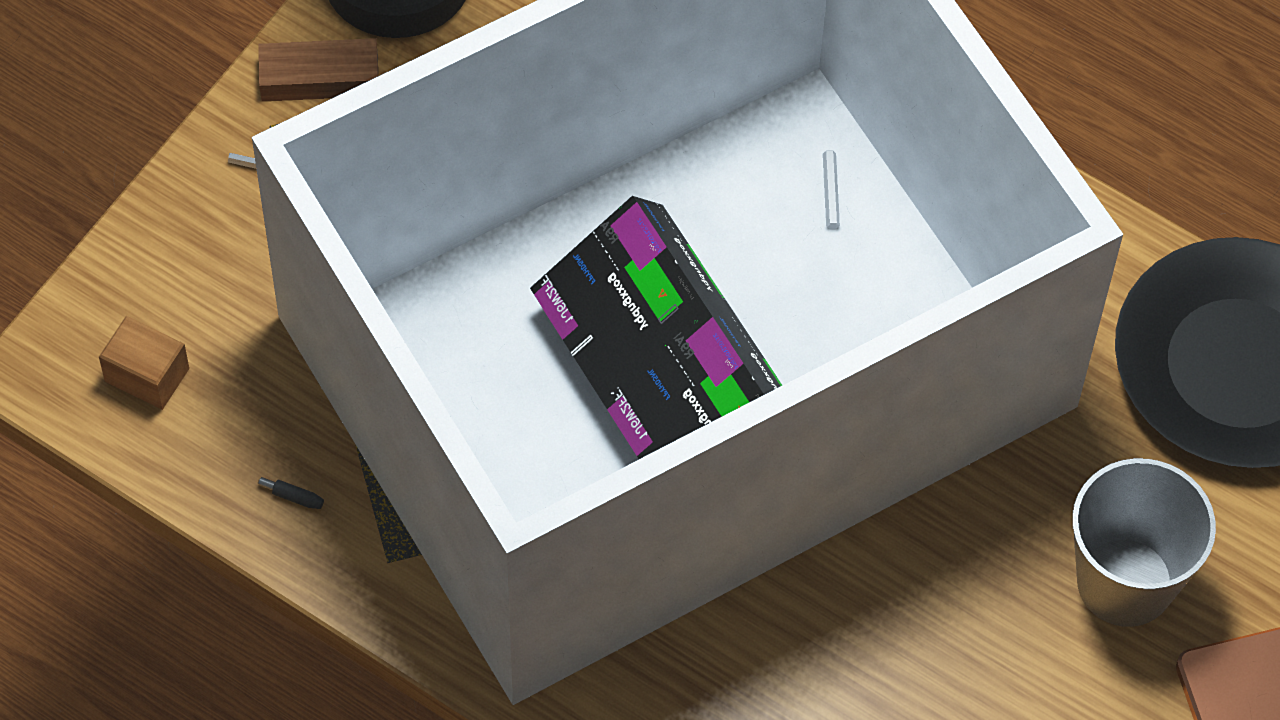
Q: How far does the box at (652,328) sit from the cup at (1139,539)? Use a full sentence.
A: The 3D distance between the cup at (1139,539) and the box at (652,328) comes to 32 cm.
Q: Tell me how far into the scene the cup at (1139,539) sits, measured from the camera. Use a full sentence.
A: From the viewpoint of this photo, the cup at (1139,539) is 230 cm away.
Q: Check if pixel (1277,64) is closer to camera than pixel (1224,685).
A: No.
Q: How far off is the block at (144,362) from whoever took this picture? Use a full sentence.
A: Along the camera's viewing axis, the block at (144,362) is 231 cm out.
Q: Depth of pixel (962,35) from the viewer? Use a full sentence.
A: From the look of it, pixel (962,35) is 221 cm from the camera.
